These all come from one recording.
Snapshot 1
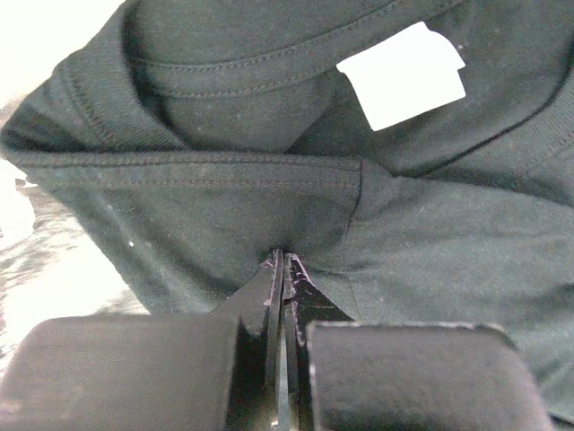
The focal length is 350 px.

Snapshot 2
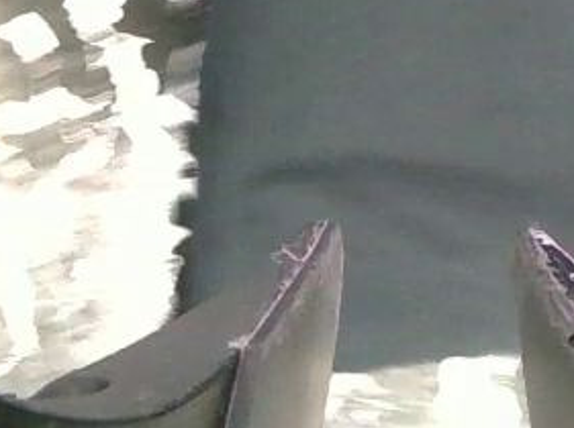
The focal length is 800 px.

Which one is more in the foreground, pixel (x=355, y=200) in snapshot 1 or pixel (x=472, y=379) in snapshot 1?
Pixel (x=472, y=379) in snapshot 1
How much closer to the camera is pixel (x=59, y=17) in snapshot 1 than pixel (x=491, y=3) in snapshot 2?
15.3cm
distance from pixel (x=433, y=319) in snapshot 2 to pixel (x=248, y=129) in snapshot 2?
10.1cm
